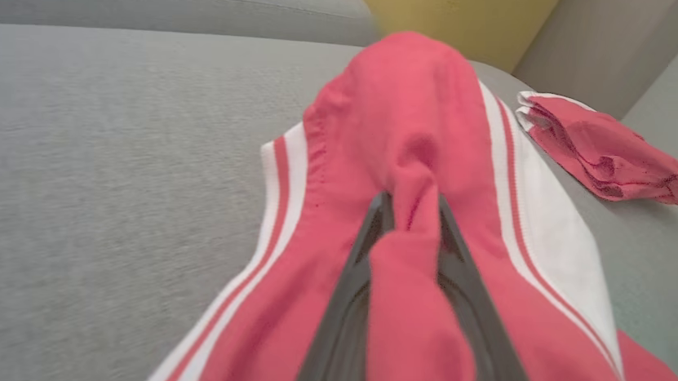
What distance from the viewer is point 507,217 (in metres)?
0.109

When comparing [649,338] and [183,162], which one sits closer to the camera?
[183,162]

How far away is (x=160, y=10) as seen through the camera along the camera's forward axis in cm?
47.3

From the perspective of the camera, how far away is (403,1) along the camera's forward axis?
0.663 meters

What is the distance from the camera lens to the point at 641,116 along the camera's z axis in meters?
0.800

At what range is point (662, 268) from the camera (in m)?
0.313

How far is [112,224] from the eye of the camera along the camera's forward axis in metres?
0.184

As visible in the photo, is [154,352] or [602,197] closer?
[154,352]

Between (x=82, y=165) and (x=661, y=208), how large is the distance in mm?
522

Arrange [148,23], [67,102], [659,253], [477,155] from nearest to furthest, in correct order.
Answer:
[477,155]
[67,102]
[659,253]
[148,23]

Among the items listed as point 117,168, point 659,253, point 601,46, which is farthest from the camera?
point 601,46

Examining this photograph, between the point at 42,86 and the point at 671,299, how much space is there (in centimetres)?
45.8

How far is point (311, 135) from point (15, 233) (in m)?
0.125

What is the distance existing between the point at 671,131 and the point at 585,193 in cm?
65.1

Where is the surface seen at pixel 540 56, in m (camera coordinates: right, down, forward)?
(0.421, -0.282, 0.768)

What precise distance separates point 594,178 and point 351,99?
1.122 feet

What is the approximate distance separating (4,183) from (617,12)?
845 millimetres

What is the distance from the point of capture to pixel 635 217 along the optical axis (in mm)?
354

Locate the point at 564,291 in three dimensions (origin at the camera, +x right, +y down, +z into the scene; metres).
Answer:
(0.066, 0.030, 0.110)

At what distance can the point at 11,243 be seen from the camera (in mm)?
167

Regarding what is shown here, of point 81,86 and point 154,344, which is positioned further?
point 81,86

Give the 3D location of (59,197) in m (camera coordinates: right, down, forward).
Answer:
(-0.117, 0.003, 0.186)

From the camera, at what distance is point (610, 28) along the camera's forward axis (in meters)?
0.648
